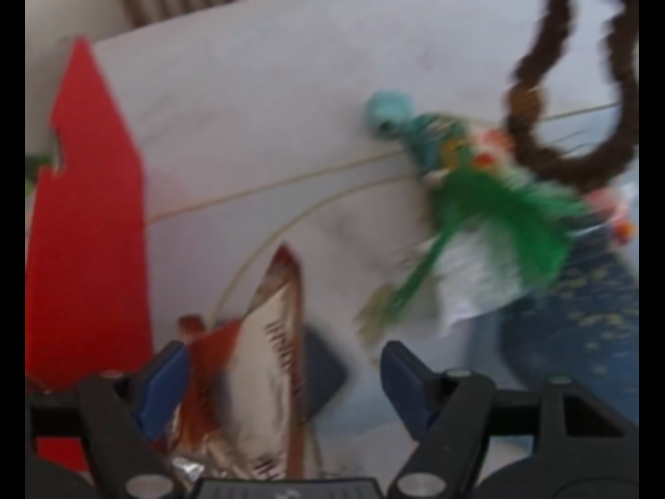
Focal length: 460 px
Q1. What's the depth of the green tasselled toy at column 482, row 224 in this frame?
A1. 20.9 cm

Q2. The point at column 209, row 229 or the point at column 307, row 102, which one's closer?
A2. The point at column 209, row 229

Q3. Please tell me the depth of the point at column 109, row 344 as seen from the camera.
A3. 16.8 cm

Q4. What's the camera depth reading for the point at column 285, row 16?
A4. 43.2 cm

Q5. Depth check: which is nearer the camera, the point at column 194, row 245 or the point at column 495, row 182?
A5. The point at column 495, row 182

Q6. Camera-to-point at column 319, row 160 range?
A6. 29.8 cm

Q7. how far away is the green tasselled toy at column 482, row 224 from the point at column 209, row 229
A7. 15.6 cm

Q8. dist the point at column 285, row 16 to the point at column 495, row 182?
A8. 32.3 cm

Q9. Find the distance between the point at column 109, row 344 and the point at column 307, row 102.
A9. 23.7 cm

